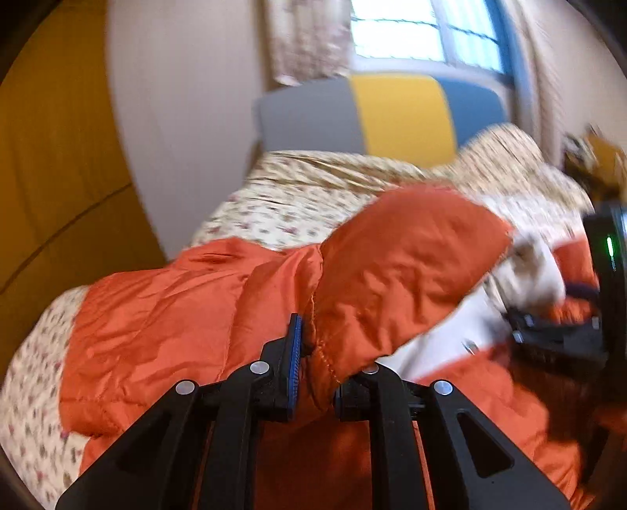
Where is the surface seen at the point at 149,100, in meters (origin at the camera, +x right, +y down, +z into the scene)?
(-0.923, -0.920, 0.900)

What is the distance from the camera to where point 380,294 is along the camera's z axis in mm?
77

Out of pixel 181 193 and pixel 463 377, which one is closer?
pixel 463 377

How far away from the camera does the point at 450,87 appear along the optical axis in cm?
69.1

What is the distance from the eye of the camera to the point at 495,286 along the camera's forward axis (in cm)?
18.2

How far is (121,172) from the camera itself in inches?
40.93

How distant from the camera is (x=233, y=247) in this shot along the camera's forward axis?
25.7cm

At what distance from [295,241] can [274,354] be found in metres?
0.41

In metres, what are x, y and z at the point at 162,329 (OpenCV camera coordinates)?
(-0.097, 0.043, 0.130)

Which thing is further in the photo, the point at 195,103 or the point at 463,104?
the point at 195,103

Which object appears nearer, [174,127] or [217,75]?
[217,75]

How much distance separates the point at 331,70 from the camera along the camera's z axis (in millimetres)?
779

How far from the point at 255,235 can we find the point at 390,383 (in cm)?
44.9

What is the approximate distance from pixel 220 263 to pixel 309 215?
37.3cm

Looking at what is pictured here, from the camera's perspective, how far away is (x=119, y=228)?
1043mm

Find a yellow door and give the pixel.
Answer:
(47, 176)

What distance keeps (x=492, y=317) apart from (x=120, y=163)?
170.3 cm

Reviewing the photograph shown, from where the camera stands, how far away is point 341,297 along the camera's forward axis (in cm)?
8.7

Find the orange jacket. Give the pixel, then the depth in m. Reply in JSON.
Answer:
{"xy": [392, 255], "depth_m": 0.080}
